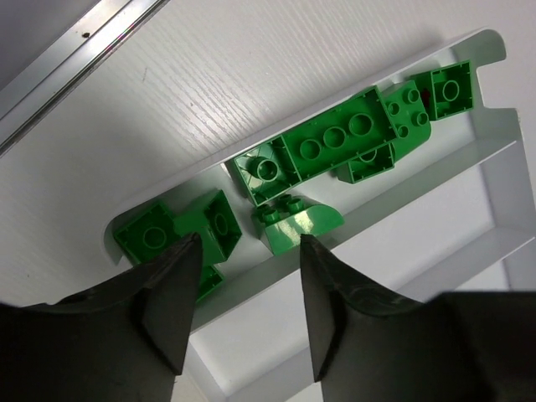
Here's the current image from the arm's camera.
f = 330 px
Operator: How big is the sideways gap from the hand to the small green lego at (147, 234), and which way in cm?
Robot: For the small green lego at (147, 234): 5.9 cm left.
Operator: how much further forward from the gripper tips to the small green lego at (147, 234)
Answer in cm.
Robot: Around 2.2 cm forward.
